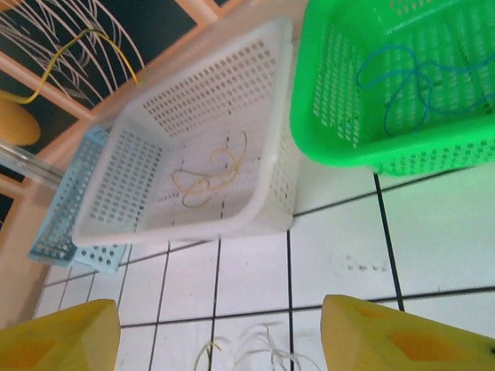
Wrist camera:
the white basket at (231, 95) left-right relation to gripper = Right
fingertip approach offset of the white basket = 442 millimeters
